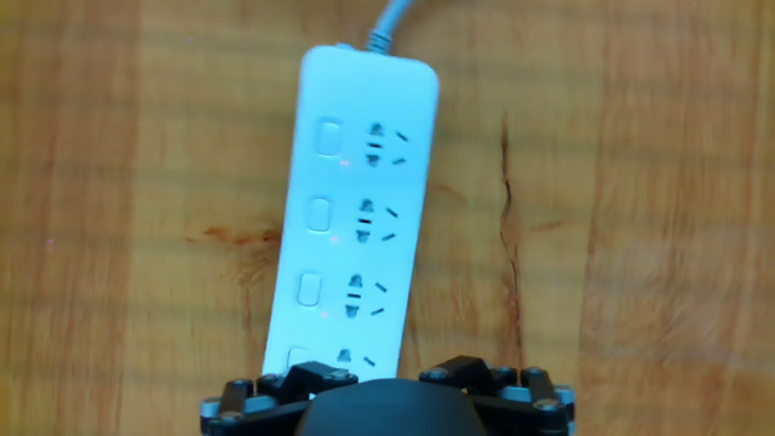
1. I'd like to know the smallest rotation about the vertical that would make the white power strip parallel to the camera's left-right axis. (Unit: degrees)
82
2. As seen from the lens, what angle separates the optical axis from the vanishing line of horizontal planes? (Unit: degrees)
85
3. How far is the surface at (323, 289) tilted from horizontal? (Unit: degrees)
1
